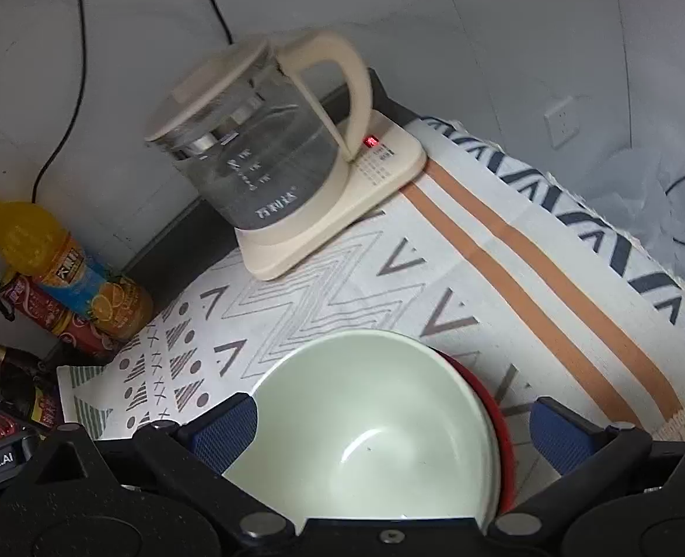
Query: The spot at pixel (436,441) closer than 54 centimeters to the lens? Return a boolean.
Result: True
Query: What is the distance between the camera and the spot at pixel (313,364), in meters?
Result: 0.251 meters.
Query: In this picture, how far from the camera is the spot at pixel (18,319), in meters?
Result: 0.508 meters.
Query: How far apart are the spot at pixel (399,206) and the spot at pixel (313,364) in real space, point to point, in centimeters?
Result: 23.5 centimeters.
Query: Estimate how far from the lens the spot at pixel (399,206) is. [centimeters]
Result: 43.7 centimeters.
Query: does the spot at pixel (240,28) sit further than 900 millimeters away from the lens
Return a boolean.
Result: False
